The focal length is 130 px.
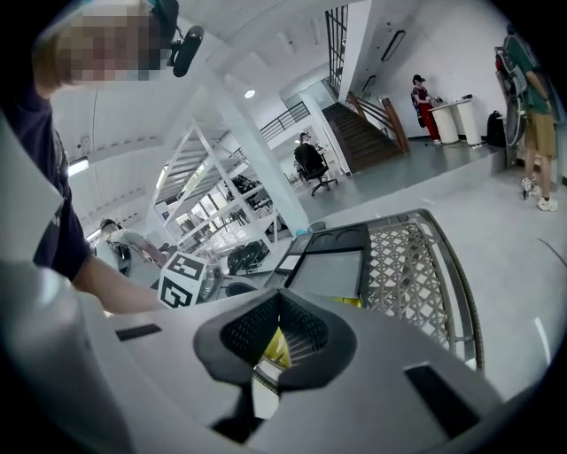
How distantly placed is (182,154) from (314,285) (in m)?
1.837

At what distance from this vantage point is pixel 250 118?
1.369 m

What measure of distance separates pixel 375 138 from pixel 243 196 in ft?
12.157

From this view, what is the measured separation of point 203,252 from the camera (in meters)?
1.523

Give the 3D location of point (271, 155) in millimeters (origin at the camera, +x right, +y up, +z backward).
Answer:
(-132, 844, -1526)

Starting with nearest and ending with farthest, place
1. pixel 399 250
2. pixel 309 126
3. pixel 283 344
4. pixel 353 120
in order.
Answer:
pixel 283 344 < pixel 399 250 < pixel 353 120 < pixel 309 126

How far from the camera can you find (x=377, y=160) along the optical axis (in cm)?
247.2

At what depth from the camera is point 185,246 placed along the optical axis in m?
4.316

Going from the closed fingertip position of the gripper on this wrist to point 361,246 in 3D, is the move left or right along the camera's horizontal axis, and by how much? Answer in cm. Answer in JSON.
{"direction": "right", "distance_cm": 21.9}

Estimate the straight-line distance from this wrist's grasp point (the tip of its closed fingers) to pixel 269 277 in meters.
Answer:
0.483

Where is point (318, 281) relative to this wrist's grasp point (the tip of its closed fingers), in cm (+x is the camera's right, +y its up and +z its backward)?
(10.1, -9.4, -22.0)

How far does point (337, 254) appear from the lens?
373 millimetres

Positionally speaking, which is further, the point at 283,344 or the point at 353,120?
the point at 353,120

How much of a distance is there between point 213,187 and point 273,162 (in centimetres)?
115.7

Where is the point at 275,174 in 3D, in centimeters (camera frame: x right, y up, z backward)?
(-7.4, 58.0, -148.1)

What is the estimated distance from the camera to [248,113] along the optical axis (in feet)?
4.475

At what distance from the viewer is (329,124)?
8.076 feet

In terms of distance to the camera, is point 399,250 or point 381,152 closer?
point 399,250

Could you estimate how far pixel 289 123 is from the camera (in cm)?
598.8

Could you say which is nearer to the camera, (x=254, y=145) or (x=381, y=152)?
(x=254, y=145)

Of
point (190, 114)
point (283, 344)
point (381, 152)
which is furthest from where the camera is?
point (381, 152)

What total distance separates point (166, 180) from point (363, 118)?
18.152 feet

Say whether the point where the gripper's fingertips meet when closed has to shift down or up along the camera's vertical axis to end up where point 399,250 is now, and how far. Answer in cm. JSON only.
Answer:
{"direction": "down", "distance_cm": 2.6}

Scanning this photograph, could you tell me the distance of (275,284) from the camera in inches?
20.33

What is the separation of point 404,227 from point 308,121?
6971mm

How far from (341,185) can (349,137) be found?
2109 mm

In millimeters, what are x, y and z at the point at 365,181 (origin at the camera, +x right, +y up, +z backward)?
(1401, 733, -1993)
